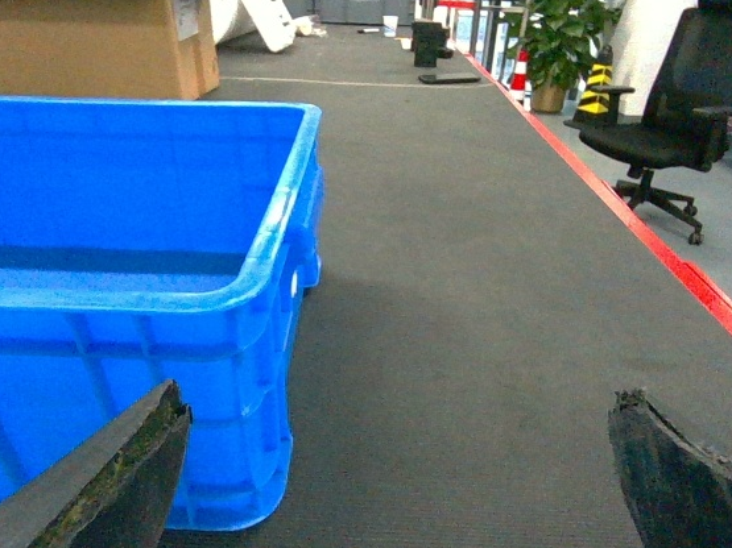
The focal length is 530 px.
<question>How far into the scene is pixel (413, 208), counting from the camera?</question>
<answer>around 74.2 centimetres</answer>
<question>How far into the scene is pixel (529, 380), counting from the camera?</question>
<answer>around 43.9 centimetres</answer>
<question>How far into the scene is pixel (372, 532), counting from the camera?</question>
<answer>around 31.5 centimetres</answer>
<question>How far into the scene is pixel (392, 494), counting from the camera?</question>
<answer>around 33.8 centimetres</answer>
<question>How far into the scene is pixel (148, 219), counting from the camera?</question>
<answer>around 54.2 centimetres</answer>
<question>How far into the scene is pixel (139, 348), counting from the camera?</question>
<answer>around 23.3 centimetres</answer>
